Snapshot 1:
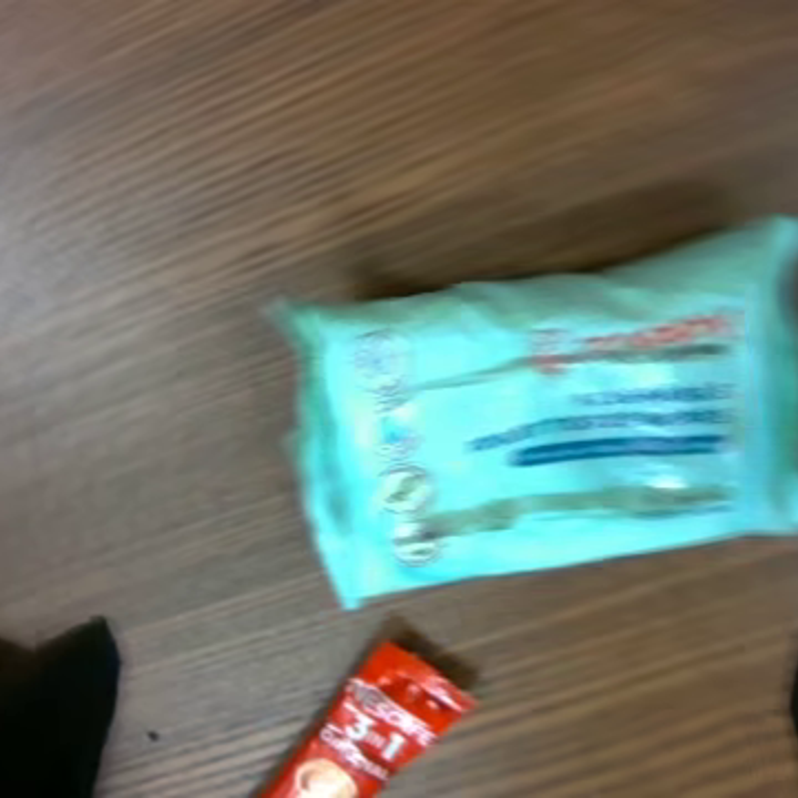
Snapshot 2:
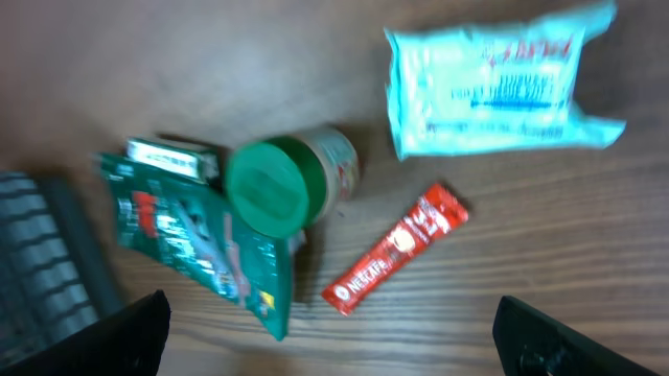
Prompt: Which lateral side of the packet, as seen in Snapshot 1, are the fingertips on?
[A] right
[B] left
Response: B

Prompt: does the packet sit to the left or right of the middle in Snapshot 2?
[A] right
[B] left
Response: A

